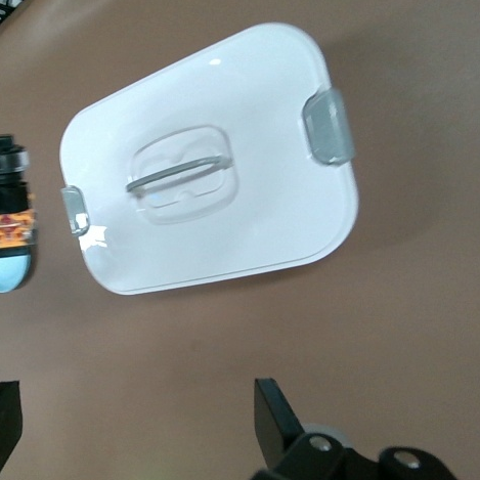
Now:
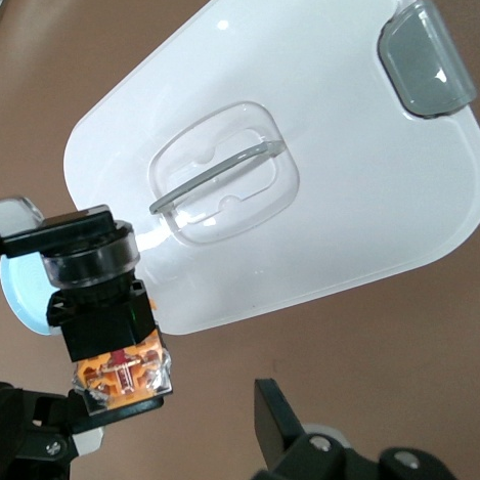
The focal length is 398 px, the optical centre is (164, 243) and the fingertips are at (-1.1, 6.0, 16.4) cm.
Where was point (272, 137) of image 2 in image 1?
[225, 155]
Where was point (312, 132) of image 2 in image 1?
[252, 157]
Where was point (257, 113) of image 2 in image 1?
[218, 135]
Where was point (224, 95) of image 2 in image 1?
[198, 117]
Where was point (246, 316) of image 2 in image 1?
[177, 286]
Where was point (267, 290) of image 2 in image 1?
[196, 267]
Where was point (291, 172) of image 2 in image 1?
[233, 182]
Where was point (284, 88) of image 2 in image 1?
[240, 122]
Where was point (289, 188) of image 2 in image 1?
[229, 194]
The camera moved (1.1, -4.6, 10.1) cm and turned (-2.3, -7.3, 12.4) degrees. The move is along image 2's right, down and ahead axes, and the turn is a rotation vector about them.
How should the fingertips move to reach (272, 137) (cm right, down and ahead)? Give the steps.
In image 1: (225, 155)
Lens distortion: small, but the point shifts too little to triangulate reliably
Depth by eye ≈ 29.5 cm
Right of the camera = (x − centre x) × depth / focal length = (272 − 164) × 29.5 / 398 = 8.0 cm
Down from the camera = (y − centre y) × depth / focal length = (137 − 243) × 29.5 / 398 = -7.9 cm
From the fingertips = (right, down, depth) − fingertips = (8.0, -7.9, 29.5) − (-1.1, 6.0, 16.4) = (9.1, -13.9, 13.1) cm
Between the fingers? no
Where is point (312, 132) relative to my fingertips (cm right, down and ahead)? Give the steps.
In image 1: (252, 157)
Lens distortion: small
Without the rotation = (252, 157) rotated by (2.3, 7.3, -12.4) degrees = (284, 114)
Shift in x = 284 − 312 = -28 px
Pixels from centre = 284 − 164 = 120 px
Depth = (focal length × move right − pixels from centre × move ahead) / shift = (398 × 1.1 − 120 × 10.1) / (-28) = (437.8 − 1212) / (-28) = -774.2 / (-28) = 27.7 cm
Right of the camera = (x − centre x) × depth / focal length = (312 − 164) × 27.7 / 398 = 10.3 cm
Down from the camera = (y − centre y) × depth / focal length = (132 − 243) × 27.7 / 398 = -7.7 cm
From the fingertips = (right, down, depth) − fingertips = (10.3, -7.7, 27.7) − (-1.1, 6.0, 16.4) = (11.4, -13.7, 11.3) cm
Between the fingers? no
